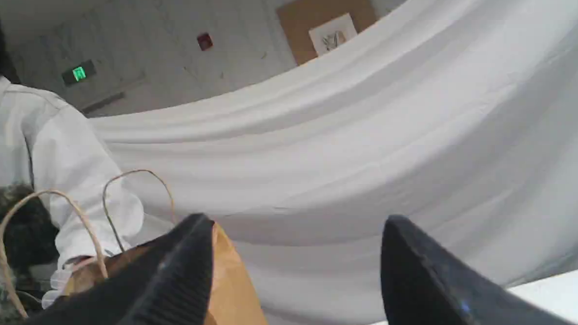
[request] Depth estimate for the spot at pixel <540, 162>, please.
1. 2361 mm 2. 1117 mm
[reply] 2
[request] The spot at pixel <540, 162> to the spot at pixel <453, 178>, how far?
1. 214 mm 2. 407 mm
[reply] 1
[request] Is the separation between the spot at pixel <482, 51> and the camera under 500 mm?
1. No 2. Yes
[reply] 1
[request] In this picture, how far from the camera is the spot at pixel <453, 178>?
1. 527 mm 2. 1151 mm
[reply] 2
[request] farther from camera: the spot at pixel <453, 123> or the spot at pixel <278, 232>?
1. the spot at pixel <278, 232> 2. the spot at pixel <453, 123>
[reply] 1
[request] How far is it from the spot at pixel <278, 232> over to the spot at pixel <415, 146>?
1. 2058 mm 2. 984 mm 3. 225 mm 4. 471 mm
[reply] 4
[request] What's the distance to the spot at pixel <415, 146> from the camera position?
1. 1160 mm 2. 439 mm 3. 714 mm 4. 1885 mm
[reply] 1
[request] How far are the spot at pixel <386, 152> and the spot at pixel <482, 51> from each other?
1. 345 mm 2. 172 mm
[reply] 1
